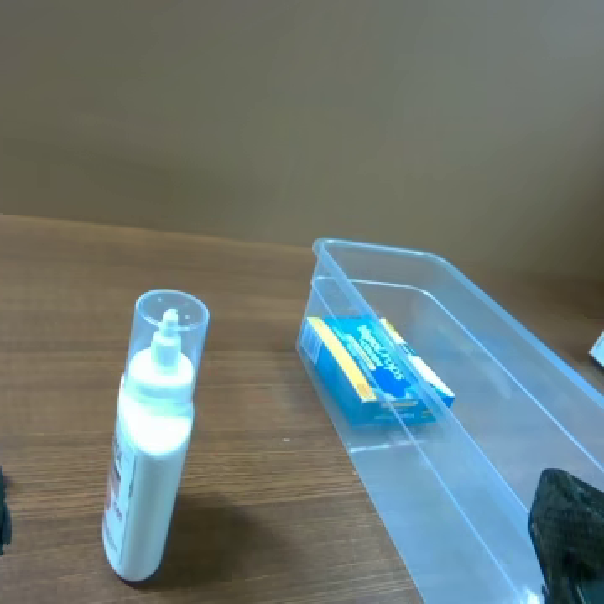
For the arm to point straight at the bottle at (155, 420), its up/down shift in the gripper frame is 6.3 centimeters down.
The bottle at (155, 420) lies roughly 12.8 centimeters from the fingertips.
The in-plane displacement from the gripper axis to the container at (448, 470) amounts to 8.8 centimeters right and 12.2 centimeters down.
